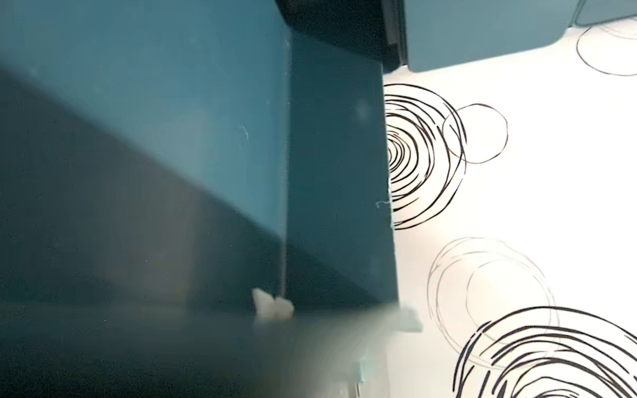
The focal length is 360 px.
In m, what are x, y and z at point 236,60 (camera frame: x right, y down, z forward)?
(-0.034, -0.052, 0.136)

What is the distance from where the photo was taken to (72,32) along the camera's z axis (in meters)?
0.06

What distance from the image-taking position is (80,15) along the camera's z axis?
0.197ft

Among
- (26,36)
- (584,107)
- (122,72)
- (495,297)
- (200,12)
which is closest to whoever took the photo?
(26,36)

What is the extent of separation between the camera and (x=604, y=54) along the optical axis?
2.435 ft

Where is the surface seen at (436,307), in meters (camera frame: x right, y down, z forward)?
(0.201, 0.178, 0.701)

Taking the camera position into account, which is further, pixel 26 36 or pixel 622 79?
pixel 622 79

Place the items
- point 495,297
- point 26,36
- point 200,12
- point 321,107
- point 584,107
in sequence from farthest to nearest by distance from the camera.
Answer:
point 584,107 > point 495,297 > point 321,107 > point 200,12 > point 26,36

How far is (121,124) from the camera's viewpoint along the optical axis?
0.07 m

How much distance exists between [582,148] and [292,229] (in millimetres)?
707

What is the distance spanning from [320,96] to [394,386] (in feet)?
2.01

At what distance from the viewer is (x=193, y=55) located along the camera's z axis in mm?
102

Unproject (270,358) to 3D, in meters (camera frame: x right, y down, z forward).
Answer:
(-0.022, 0.064, 0.159)

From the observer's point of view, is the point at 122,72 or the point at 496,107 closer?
the point at 122,72

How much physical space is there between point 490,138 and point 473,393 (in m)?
0.42

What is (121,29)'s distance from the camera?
0.234 feet

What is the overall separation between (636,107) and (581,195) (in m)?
0.18

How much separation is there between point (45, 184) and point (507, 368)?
0.74 metres

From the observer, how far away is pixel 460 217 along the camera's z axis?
729mm

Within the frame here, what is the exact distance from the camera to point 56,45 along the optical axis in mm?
55

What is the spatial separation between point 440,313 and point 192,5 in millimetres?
689

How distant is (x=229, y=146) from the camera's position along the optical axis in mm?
127

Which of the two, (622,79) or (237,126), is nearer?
(237,126)
